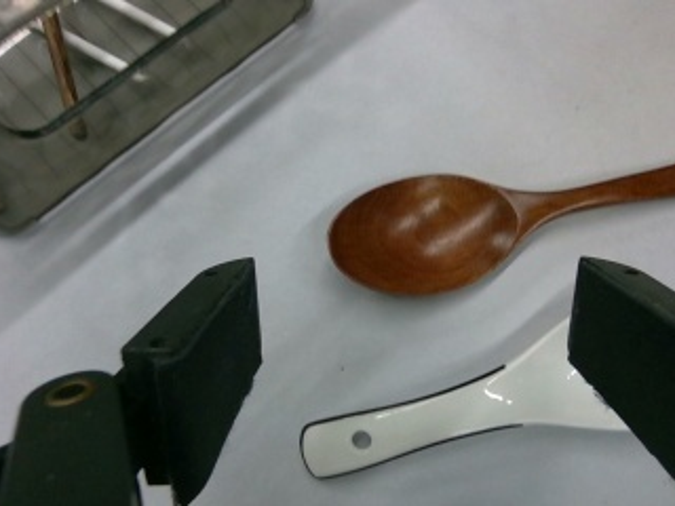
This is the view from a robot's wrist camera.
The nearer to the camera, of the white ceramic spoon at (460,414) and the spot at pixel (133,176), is the white ceramic spoon at (460,414).
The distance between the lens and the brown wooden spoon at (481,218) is 15.2 cm.
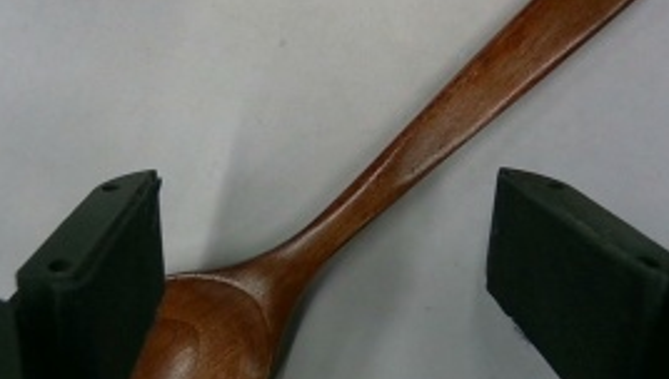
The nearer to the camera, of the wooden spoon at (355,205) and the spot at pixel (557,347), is the spot at pixel (557,347).
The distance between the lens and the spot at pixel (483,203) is 13.1 cm.
